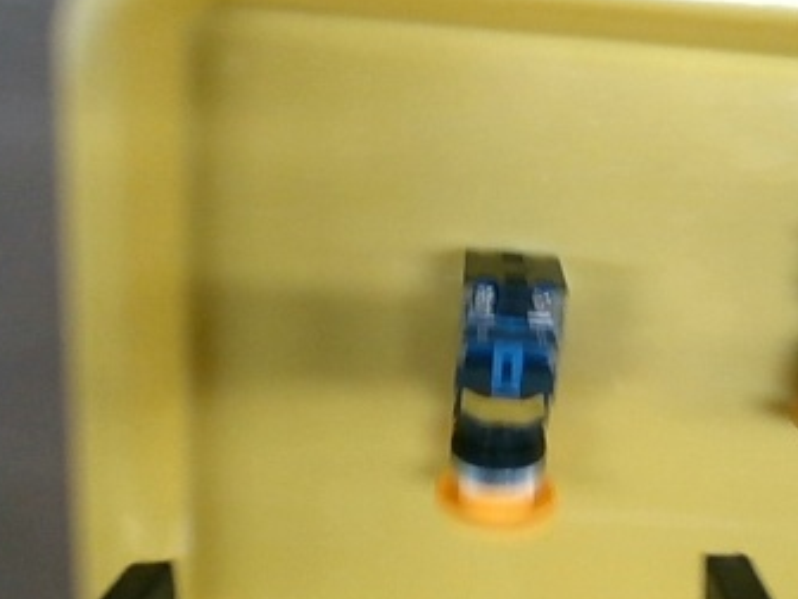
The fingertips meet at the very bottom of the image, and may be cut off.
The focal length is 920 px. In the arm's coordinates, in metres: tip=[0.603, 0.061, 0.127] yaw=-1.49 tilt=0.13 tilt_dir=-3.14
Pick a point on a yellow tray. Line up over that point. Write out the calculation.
Yellow tray: pixel (309, 112)
Spot straight below the gripper: (462, 375)
Error right in the picture ≈ -0.046 m
Error up in the picture ≈ 0.068 m
Picture right, in the arm's axes = (cos(yaw), sin(yaw)) = (cos(-1.49), sin(-1.49)) = (0.081, -0.997)
Picture up, in the arm's axes = (-sin(yaw), cos(yaw)) = (0.997, 0.081)
Move = error right × picture right + error up × picture up = -0.046 × (0.081, -0.997) + 0.068 × (0.997, 0.081) = (0.064, 0.051) m
New position = tip + move = (0.603, 0.061) + (0.064, 0.051) = (0.667, 0.112) m
Length of the move = √(0.064² + 0.051²) = 0.082 m
Lined up before moving (within 0.02 m)? 0.082 ≥ 0.02, so no
